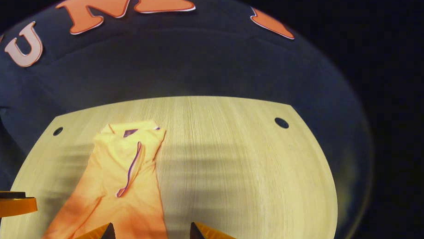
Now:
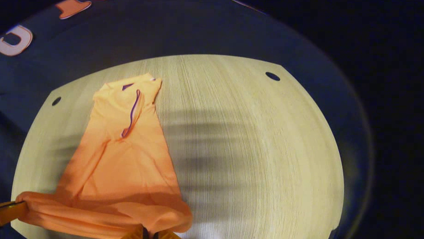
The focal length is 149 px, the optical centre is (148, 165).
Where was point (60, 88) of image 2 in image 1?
[64, 116]
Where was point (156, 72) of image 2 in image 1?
[162, 113]
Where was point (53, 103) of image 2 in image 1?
[54, 133]
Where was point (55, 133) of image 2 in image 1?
[51, 169]
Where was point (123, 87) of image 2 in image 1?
[125, 132]
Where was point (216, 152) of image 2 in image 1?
[212, 220]
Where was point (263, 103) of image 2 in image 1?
[269, 160]
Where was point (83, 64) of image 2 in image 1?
[89, 96]
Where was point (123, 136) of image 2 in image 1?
[118, 196]
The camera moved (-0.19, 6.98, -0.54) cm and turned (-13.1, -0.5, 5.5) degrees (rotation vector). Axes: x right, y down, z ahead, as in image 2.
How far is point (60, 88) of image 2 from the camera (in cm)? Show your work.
Same point in image 1: (64, 116)
Lens distortion: too large to triangulate
Depth by eye ≈ 54.6 cm
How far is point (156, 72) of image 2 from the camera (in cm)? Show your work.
Same point in image 1: (162, 113)
Lens distortion: too large to triangulate
Depth by eye ≈ 38.1 cm
